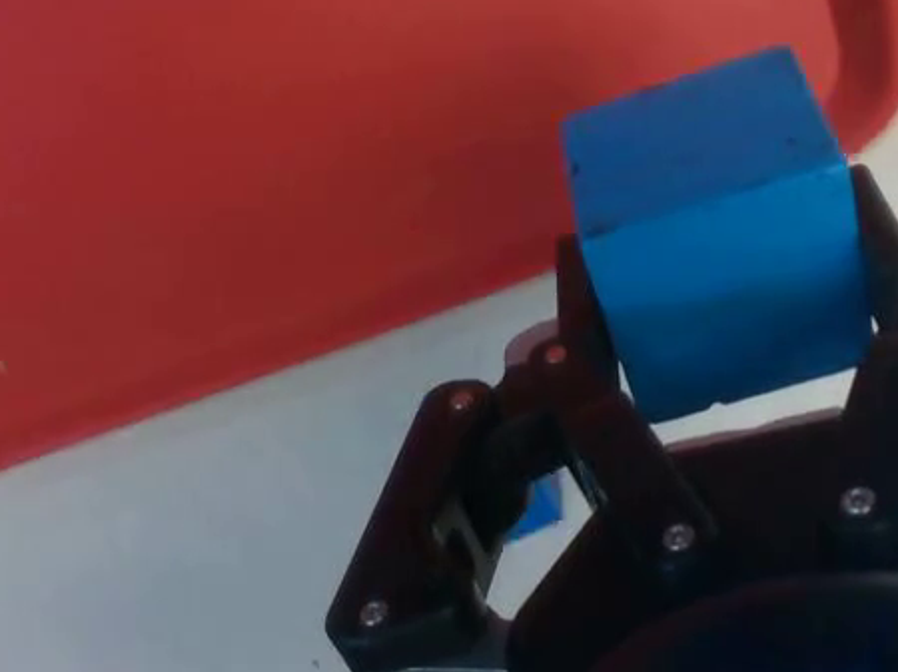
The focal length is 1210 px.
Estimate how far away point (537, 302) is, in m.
0.394
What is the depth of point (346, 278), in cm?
38.2
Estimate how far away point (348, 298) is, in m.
0.386
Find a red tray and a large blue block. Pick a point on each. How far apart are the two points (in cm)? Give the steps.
Red tray: at (314, 134), depth: about 35.5 cm
Large blue block: at (723, 232), depth: about 19.5 cm
Offset in the image plane: about 11.0 cm
Depth offset = 35.5 - 19.5 = 16.0 cm
Straight-line distance = sqrt(offset in the image plane^2 + depth offset^2) = sqrt(11.0^2 + 16.0^2) = 19.4 cm
